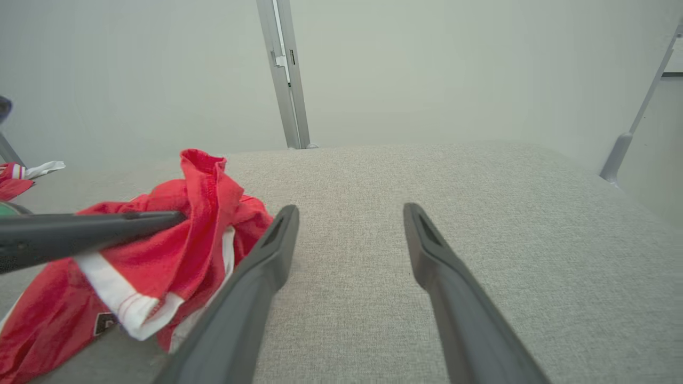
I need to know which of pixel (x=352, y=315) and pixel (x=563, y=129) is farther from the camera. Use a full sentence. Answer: For pixel (x=352, y=315) versus pixel (x=563, y=129), the deeper object is pixel (x=563, y=129).
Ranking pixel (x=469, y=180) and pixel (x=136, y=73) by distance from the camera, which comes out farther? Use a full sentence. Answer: Out of pixel (x=469, y=180) and pixel (x=136, y=73), the one further from the camera is pixel (x=136, y=73).
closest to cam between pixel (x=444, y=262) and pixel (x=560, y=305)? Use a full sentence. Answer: Between pixel (x=444, y=262) and pixel (x=560, y=305), the one more in the foreground is pixel (x=444, y=262).
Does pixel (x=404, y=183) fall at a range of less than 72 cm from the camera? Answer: yes
